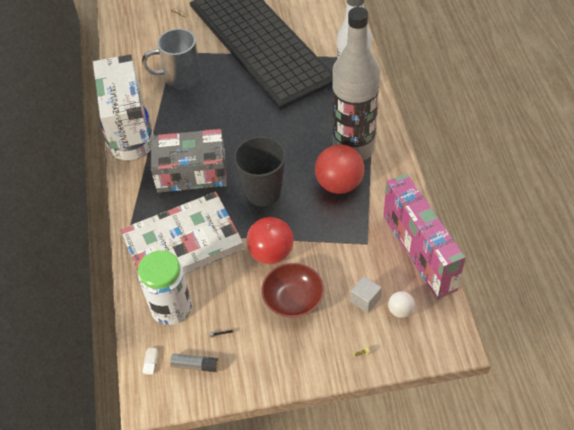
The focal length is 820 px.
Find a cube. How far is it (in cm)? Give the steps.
Pixel: (366, 294)
Endpoints: (357, 306), (373, 282)
Apparent span = sqrt((373 - 357)^2 + (306 - 282)^2) = 29 px
True span ≈ 4.4 cm
Depth = focal length * true span / apparent span = 820 * 4.4 / 29 = 124.4 cm
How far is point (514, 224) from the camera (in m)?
2.29
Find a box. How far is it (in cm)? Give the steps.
Pixel: (188, 160)
Endpoints: (151, 164), (224, 157)
Apparent span = sqrt((224 - 151)^2 + (164 - 157)^2) = 73 px
True span ≈ 12.3 cm
Depth = focal length * true span / apparent span = 820 * 12.3 / 73 = 138.2 cm
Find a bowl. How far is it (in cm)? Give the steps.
Pixel: (292, 290)
Endpoints: (272, 269), (313, 310)
Apparent span = sqrt((313 - 272)^2 + (310 - 269)^2) = 58 px
True span ≈ 9.1 cm
Depth = focal length * true span / apparent span = 820 * 9.1 / 58 = 128.7 cm
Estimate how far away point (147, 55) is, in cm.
152.2
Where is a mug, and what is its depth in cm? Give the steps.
Pixel: (178, 64)
Endpoints: (165, 32), (175, 87)
Apparent span = sqrt((175 - 165)^2 + (87 - 32)^2) = 56 px
True span ≈ 10.4 cm
Depth = focal length * true span / apparent span = 820 * 10.4 / 56 = 152.3 cm
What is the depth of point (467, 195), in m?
2.35
